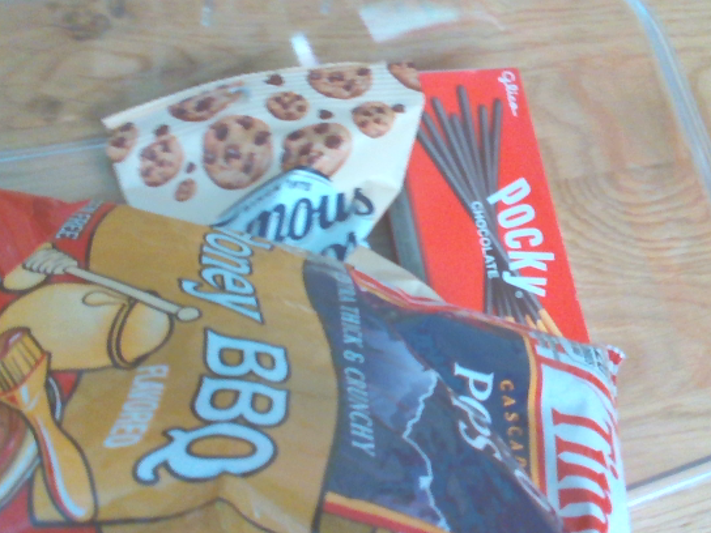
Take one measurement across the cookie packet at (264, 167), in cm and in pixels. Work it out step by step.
Physical span ≈ 11.1 cm
Edges: (119, 182), (408, 154)
Apparent span = sqrt((408 - 119)^2 + (182 - 154)^2) = 290 px
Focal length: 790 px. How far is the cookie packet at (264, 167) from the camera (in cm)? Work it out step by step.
Depth = focal length * physical span / apparent span = 790 * 11.1 / 290 = 30.2 cm
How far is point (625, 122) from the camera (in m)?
0.391
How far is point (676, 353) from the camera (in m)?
0.362
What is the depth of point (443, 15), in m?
0.381
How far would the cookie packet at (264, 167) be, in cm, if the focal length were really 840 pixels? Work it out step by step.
Depth = focal length * physical span / apparent span = 840 * 11.1 / 290 = 32.2 cm
